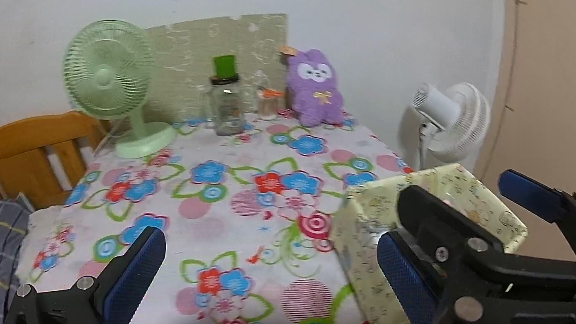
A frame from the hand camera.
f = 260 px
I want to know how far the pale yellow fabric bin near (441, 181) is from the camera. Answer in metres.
0.291

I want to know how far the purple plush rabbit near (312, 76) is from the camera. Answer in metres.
0.626

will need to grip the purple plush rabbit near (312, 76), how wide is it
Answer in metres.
0.122

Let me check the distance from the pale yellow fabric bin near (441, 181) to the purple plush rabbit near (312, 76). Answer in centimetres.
42.9

